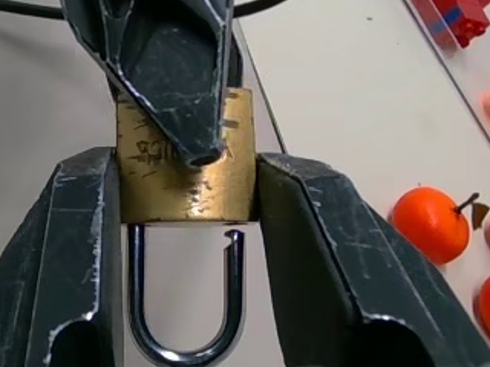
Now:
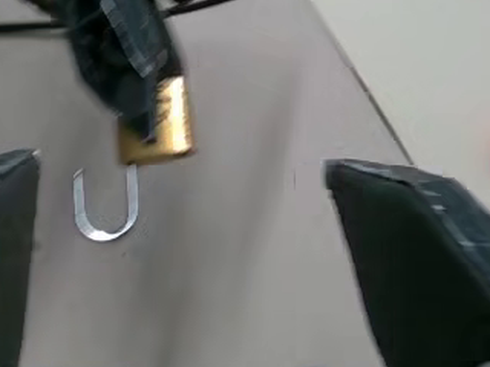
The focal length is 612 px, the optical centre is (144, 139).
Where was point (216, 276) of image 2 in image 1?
hidden
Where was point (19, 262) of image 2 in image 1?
on the gripper
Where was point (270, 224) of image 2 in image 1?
[149, 265]
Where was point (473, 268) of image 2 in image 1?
on the gripper
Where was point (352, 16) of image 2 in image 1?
[275, 41]
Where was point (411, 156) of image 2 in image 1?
hidden
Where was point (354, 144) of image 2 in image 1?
hidden
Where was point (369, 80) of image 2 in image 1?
[281, 117]
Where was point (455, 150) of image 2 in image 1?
hidden
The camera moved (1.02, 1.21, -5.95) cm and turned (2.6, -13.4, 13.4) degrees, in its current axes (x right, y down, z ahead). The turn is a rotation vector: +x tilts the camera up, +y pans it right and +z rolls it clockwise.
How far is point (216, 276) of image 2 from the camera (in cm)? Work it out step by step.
In image 1: hidden, so can't triangulate
Depth by eye ≈ 27.2 cm
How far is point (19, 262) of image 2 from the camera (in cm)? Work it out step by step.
In image 1: it moves with the camera, so can't triangulate
Depth by eye ≈ 8.7 cm
